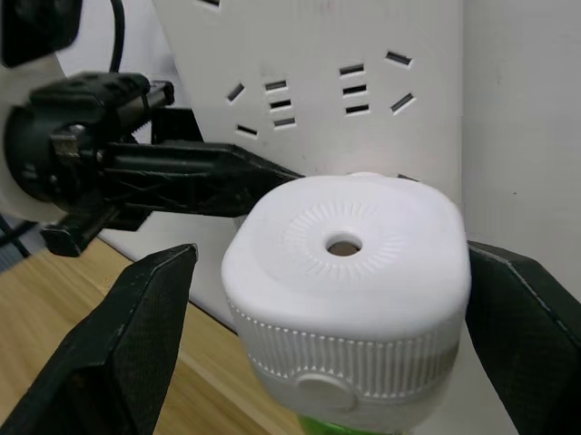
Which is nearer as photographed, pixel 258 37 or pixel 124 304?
pixel 124 304

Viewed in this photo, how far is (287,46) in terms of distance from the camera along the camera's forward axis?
108 millimetres

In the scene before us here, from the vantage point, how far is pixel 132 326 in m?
0.065

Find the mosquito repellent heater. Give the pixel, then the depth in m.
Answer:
(349, 271), 0.079 m

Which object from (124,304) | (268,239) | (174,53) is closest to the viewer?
(124,304)

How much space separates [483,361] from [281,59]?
10.0 cm

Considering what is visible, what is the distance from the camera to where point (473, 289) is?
87mm

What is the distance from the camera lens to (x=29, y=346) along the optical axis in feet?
1.408

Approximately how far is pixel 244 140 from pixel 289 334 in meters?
0.080

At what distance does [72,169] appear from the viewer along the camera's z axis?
12.9 centimetres

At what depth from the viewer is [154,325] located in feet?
0.239

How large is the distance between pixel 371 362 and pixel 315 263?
0.079 feet

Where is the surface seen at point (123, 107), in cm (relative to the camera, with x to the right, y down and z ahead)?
(-6.7, -4.3, 14.0)

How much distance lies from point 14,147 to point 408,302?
0.477ft

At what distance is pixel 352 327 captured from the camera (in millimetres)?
68

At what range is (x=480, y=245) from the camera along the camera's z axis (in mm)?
96

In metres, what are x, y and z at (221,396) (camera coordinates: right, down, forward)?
(-0.068, 0.176, 0.340)

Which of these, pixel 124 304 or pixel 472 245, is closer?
pixel 124 304
